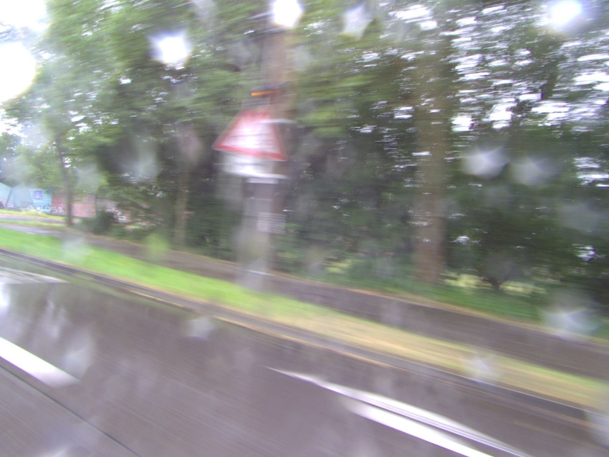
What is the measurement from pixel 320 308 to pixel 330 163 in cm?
1358

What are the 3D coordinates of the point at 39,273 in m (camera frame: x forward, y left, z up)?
(8.73, 6.38, -1.03)

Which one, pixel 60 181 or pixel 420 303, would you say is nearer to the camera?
pixel 420 303

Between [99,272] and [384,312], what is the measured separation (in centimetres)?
698

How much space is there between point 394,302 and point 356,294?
1.29m

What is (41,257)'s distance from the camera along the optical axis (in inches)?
409

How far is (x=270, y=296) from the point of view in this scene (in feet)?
28.3

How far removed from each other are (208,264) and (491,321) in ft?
35.0

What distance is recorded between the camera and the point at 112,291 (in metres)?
8.32

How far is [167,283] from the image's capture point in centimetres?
828

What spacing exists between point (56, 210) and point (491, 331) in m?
77.5

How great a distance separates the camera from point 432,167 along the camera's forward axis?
11.1 meters

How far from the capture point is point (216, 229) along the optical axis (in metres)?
16.6

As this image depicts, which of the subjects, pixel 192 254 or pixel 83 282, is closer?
pixel 83 282

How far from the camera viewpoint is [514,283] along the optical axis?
13.2 metres

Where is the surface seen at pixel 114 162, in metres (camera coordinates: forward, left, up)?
(20.12, 10.35, 3.48)

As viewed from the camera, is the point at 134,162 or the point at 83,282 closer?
the point at 83,282

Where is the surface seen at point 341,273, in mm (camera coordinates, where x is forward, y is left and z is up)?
(13149, -1291, -1501)

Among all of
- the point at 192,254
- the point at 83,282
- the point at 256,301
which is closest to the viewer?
the point at 256,301

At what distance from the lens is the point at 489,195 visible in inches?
431

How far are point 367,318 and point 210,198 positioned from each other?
445 inches

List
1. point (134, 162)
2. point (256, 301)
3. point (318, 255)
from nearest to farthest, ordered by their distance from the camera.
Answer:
point (256, 301) → point (318, 255) → point (134, 162)

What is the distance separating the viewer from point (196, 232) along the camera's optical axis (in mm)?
17610
